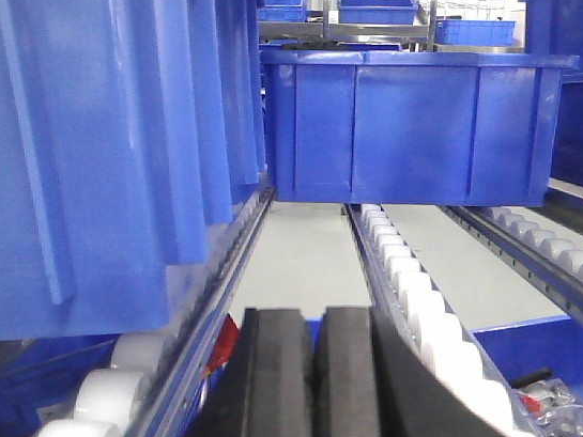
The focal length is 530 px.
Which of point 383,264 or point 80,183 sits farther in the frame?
point 383,264

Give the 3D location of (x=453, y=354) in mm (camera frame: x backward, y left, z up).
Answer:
(-285, -86, -73)

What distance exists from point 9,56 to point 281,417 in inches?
6.37

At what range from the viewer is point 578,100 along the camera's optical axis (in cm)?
71.7

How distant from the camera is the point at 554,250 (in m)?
0.50

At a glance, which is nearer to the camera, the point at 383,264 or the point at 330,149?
the point at 383,264

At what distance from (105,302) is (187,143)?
7.5 cm

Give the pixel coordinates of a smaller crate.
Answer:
[413, 133]

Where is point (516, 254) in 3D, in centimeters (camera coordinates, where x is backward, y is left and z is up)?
(-54.6, -23.3, -3.8)

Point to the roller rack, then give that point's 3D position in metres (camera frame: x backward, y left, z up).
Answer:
[409, 270], at (-0.418, -0.093, -0.041)

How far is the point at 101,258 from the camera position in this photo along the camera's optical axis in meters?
0.21

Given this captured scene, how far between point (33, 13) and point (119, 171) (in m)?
0.06

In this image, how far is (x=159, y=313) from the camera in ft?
0.71

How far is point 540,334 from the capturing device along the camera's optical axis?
3.338 ft

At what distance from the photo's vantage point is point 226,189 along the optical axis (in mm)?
338

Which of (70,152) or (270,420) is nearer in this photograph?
(270,420)

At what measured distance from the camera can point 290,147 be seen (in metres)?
0.61

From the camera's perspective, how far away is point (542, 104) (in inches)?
22.60
